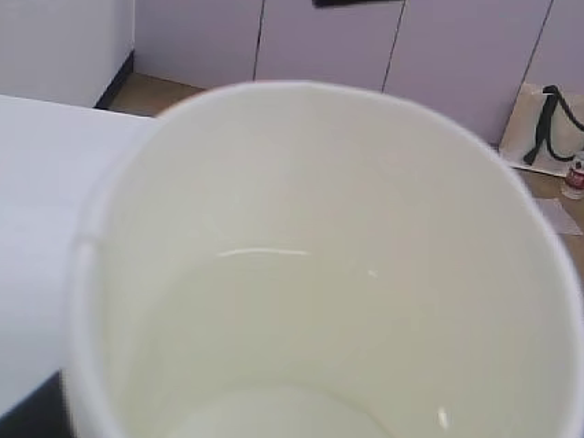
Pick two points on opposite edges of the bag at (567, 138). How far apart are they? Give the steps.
True span ≈ 24.4 cm
Edges: (559, 175), (577, 95)
Apparent span = √((577 - 559)² + (175 - 95)²) = 82 px
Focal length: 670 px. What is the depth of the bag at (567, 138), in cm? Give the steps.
Distance = focal length · true span / apparent span = 670 · 24.4 / 82 = 199.4 cm
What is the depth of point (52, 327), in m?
0.311
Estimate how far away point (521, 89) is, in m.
2.020
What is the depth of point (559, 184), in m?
2.031
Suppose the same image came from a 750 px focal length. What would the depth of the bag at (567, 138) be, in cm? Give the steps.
Distance = focal length · true span / apparent span = 750 · 24.4 / 82 = 223.2 cm
